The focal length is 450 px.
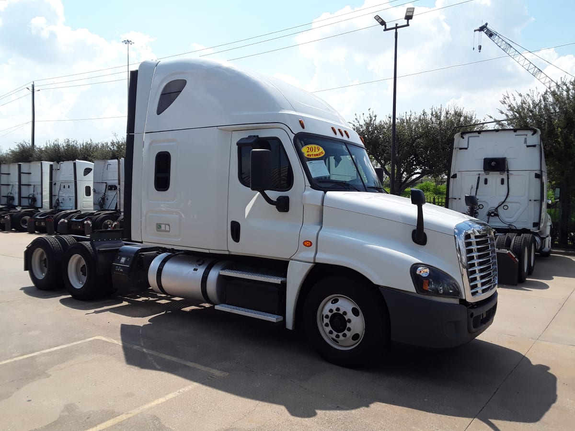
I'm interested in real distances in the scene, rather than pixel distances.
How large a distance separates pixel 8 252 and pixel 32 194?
37.8ft

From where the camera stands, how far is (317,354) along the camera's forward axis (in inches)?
203

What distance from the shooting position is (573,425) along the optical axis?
3.69m

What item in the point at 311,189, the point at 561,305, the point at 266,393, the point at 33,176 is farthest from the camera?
the point at 33,176

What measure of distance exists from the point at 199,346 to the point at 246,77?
11.2ft

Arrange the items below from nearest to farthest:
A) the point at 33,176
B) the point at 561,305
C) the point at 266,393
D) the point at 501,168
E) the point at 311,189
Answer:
the point at 266,393, the point at 311,189, the point at 561,305, the point at 501,168, the point at 33,176

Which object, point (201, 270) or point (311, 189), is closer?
point (311, 189)

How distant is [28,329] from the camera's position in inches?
237

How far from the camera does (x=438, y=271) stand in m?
4.31

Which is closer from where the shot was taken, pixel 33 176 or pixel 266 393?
pixel 266 393

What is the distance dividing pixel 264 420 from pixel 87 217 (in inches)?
677

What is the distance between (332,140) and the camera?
568cm

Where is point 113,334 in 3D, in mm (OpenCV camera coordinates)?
(-2293, 1565, 5875)

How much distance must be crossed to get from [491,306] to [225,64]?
4.38 m

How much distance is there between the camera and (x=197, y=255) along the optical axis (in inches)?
257

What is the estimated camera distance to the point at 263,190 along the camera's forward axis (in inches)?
196

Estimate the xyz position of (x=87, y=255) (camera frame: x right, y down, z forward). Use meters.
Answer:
(-3.36, 0.67, 7.49)

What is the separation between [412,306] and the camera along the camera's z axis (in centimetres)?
430

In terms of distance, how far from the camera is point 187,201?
6059 mm

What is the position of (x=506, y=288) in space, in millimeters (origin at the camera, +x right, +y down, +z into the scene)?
(4660, 1553, 9461)

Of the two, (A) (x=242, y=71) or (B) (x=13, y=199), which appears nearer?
(A) (x=242, y=71)

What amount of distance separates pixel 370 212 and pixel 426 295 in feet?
3.31

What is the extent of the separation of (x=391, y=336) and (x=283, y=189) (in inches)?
77.9
